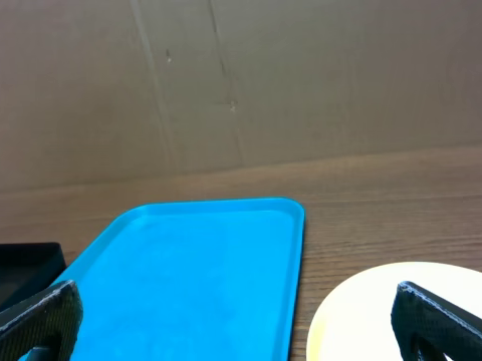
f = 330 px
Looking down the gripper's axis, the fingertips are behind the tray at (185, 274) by 23.4 cm.
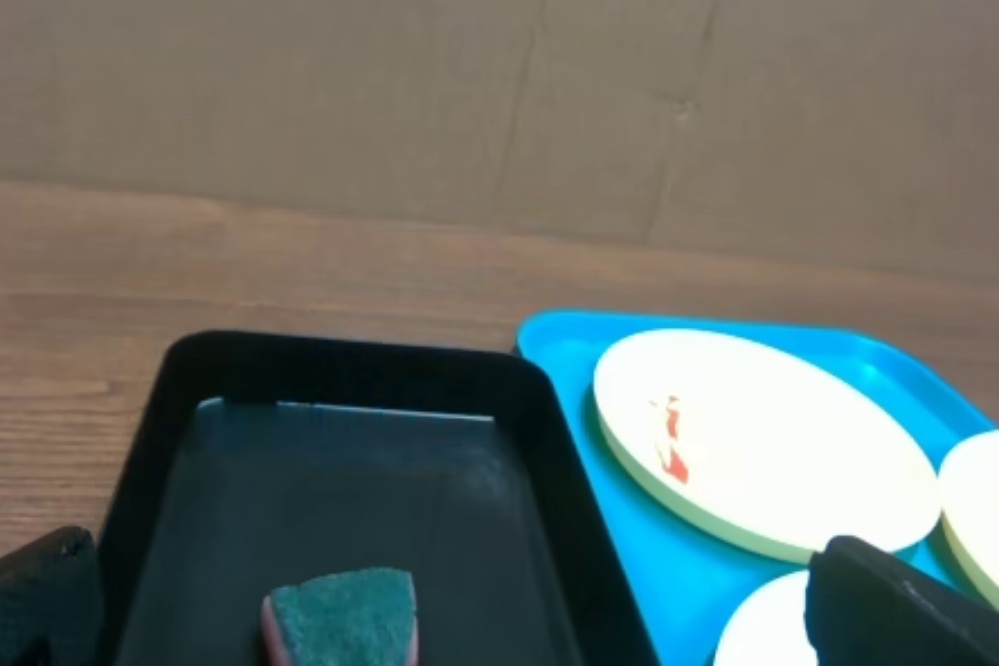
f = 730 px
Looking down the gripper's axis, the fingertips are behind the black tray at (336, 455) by 21.5 cm.
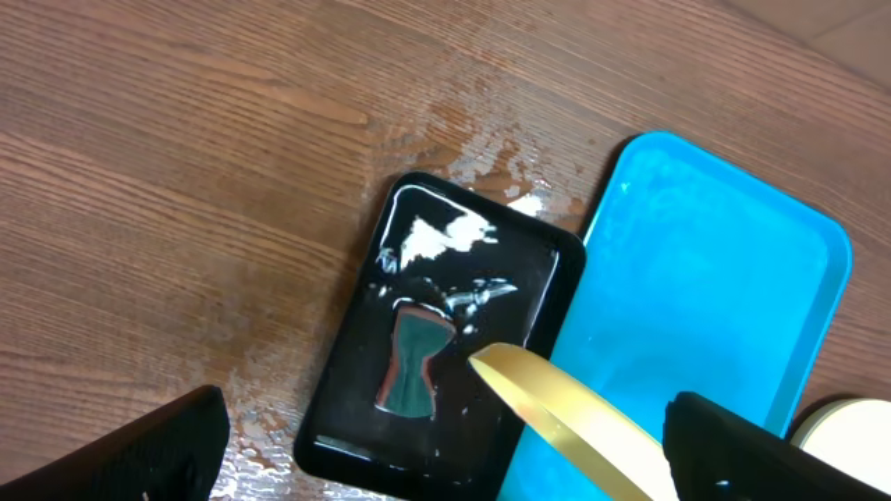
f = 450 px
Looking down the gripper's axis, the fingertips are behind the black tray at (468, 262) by 30.6 cm.
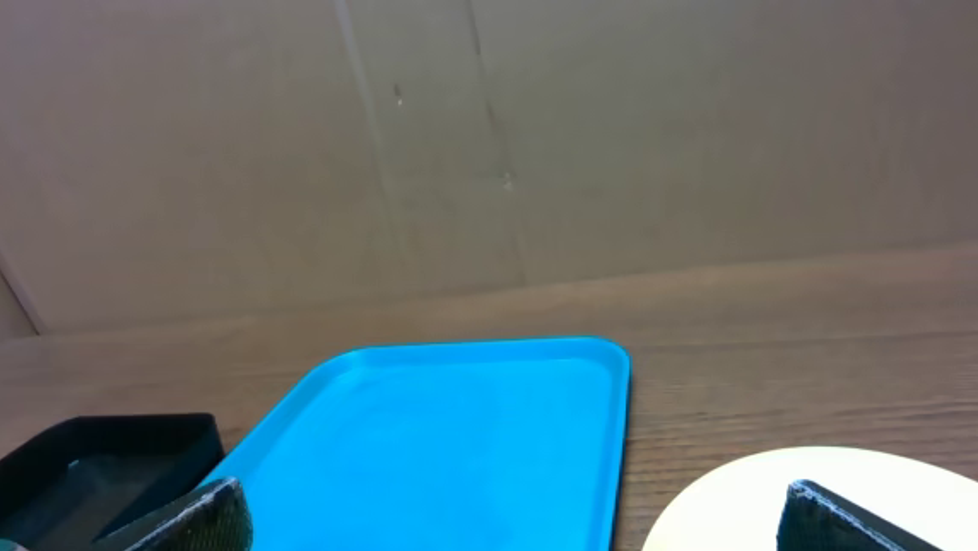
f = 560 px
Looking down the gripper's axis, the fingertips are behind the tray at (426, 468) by 23.4 cm.
